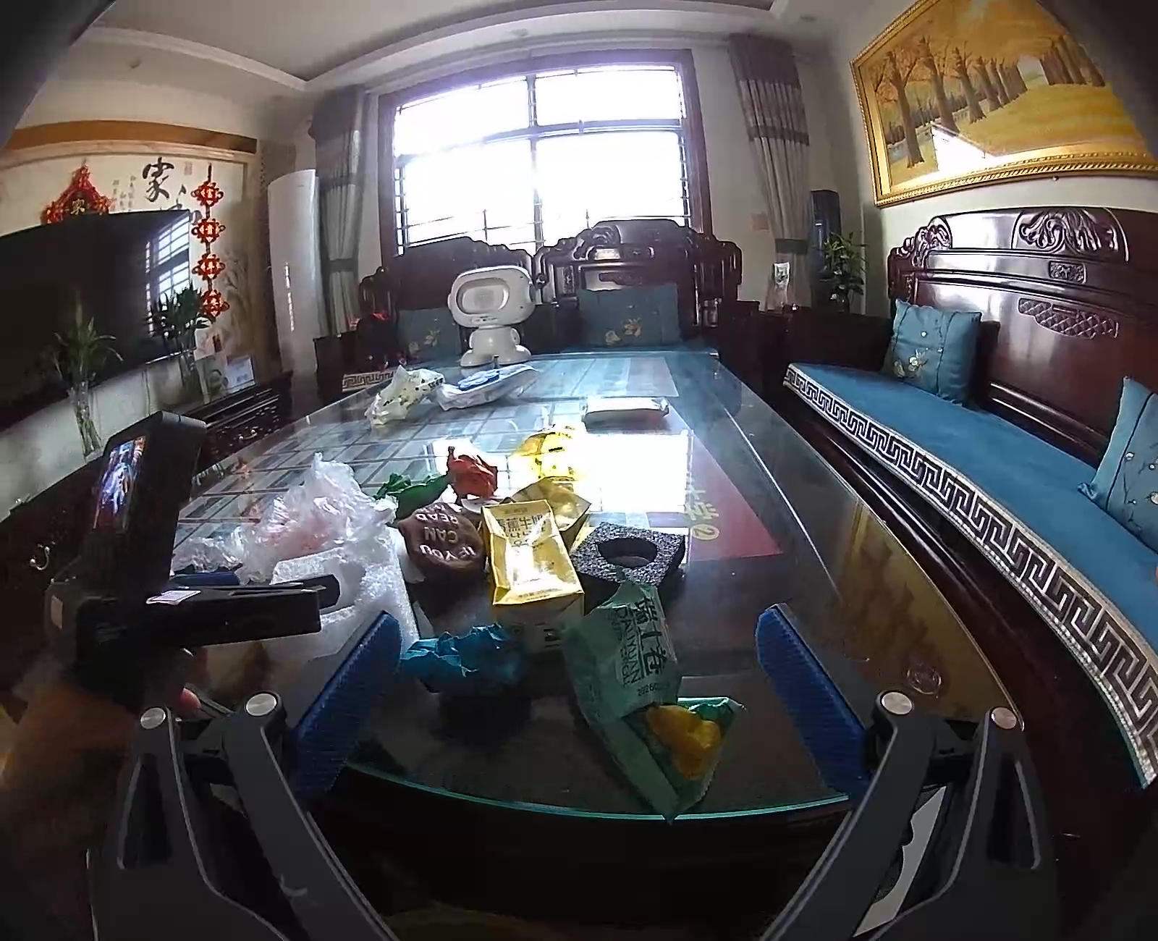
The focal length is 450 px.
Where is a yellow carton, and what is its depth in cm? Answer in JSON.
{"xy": [536, 599], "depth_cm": 21.6}
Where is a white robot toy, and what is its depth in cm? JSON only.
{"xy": [488, 299], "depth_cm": 117.9}
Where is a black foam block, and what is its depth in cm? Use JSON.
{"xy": [613, 541], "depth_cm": 30.6}
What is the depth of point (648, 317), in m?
2.098
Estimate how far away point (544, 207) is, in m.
2.219
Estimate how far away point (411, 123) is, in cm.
201.1
